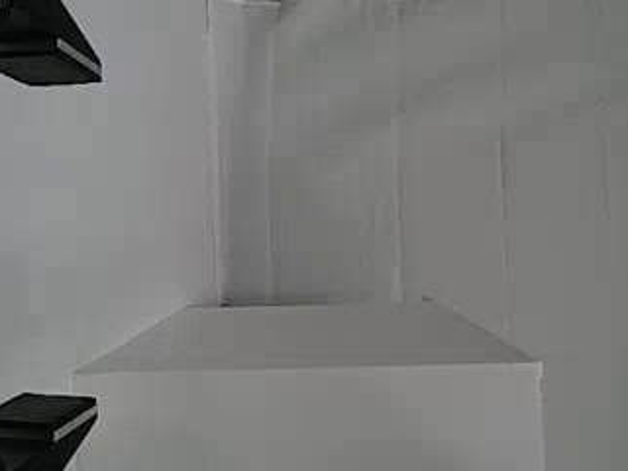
the point at 163,381 or the point at 307,203 farther away ... The point at 307,203.
line length the point at 307,203 to the point at 163,381 ... 0.622 m.
distance camera to the point at 401,299 ... 0.941 m.
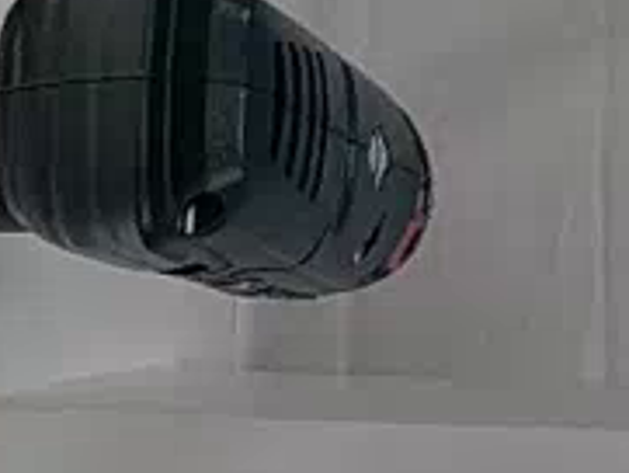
the point at 516,15 or the point at 158,307 farther away ... The point at 516,15.
line length the point at 460,29 to the point at 133,276 ... 0.550 m.
distance camera to the point at 133,276 ... 0.501 m.
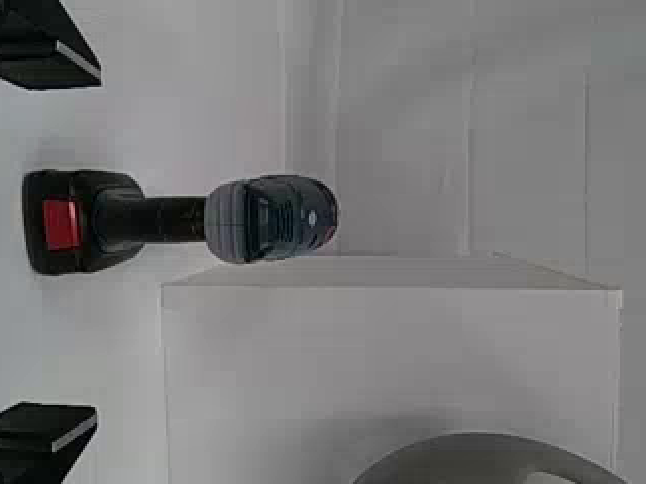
the point at 441,412 or the point at 491,208 farther away ... The point at 491,208.
line length the point at 469,71 to the point at 491,208 ... 0.293 m.
distance camera to the point at 469,71 ... 0.928 m.
